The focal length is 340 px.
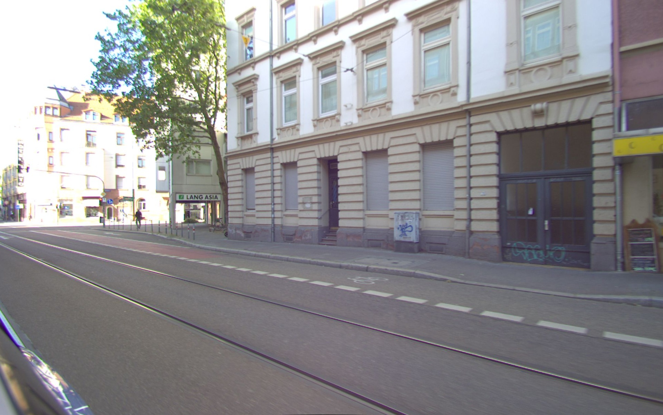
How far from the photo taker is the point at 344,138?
13208mm

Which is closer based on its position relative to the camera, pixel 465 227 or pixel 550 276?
pixel 550 276

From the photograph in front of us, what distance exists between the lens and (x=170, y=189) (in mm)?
34831

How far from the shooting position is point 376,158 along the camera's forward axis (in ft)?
41.3

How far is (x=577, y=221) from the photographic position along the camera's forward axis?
8647 mm

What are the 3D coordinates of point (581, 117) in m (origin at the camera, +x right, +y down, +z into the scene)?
(6.17, -2.10, 8.33)

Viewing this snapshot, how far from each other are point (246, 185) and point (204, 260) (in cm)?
684

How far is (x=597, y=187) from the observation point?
8335mm

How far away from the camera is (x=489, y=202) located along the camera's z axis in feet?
31.9

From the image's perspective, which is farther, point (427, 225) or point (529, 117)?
point (427, 225)

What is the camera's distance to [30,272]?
8.90 metres

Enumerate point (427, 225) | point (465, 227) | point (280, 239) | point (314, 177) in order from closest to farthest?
point (465, 227), point (427, 225), point (314, 177), point (280, 239)

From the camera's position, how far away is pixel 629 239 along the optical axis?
25.5 feet

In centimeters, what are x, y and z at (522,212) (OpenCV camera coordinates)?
(535, 16, 940)

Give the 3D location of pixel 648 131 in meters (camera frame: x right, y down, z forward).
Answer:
(6.06, -1.36, 6.48)

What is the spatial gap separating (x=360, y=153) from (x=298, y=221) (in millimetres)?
4301

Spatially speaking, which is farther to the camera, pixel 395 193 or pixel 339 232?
pixel 339 232

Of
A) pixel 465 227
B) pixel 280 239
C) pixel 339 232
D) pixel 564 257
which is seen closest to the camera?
pixel 564 257

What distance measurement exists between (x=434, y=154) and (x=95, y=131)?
60.9m

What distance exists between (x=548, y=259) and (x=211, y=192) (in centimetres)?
2866

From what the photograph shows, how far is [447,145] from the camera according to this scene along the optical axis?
35.6ft

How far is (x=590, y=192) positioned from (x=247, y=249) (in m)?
11.0

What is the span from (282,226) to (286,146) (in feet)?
11.5
